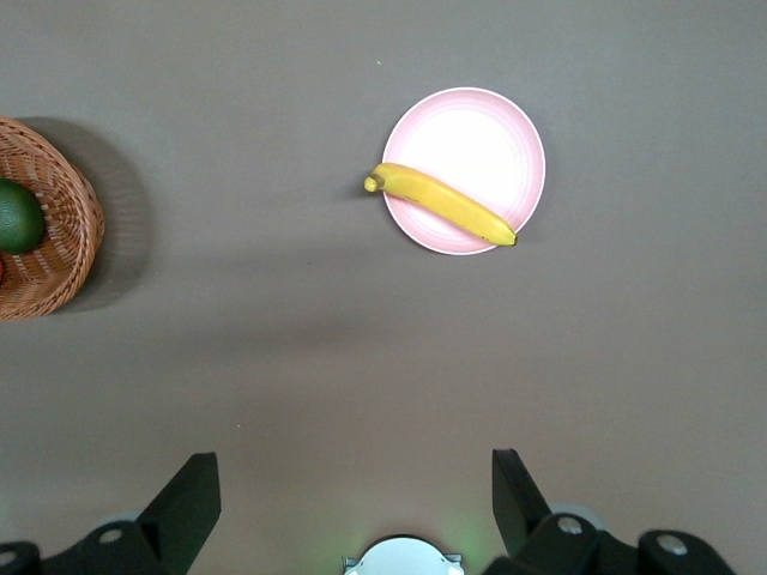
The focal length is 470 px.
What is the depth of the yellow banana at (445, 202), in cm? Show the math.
Physical size ≈ 18.2 cm
Opposite edges: (373, 172), (513, 231)
Size in pixels = √((513 - 373)² + (231 - 172)²) = 152 px
Distance = focal length × physical size / size in pixels = 470 × 18.2 / 152 = 56.3 cm
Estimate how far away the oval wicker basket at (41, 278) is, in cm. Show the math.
Physical size ≈ 20.0 cm
Opposite edges: (52, 145), (52, 310)
Size in pixels = 310 - 145 = 165 px
Distance = focal length × physical size / size in pixels = 470 × 20.0 / 165 = 57.0 cm
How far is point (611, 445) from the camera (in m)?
0.672
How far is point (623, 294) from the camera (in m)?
0.616
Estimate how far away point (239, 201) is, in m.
0.598
